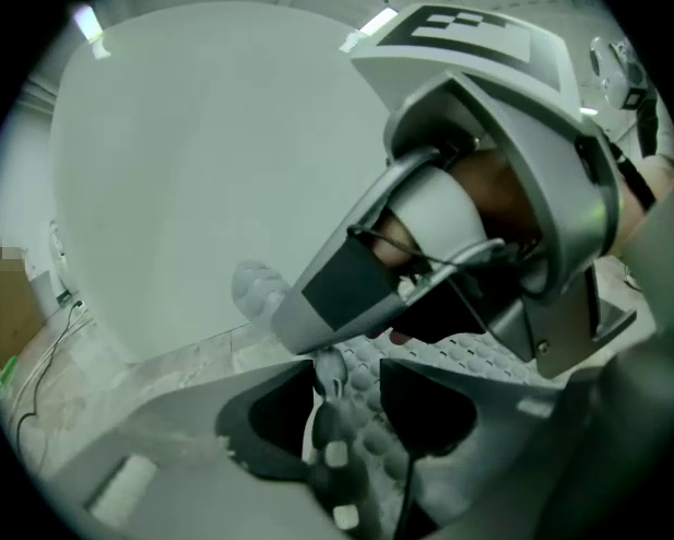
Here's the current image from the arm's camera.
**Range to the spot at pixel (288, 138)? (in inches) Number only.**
7.6

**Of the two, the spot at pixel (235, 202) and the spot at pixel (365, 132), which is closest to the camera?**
spot at pixel (235, 202)

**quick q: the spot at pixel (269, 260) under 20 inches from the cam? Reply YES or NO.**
YES.

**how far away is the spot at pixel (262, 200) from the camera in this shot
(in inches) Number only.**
8.2

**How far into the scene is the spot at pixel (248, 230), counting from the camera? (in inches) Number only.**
8.3

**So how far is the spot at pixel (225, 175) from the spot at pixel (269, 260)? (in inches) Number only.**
5.2

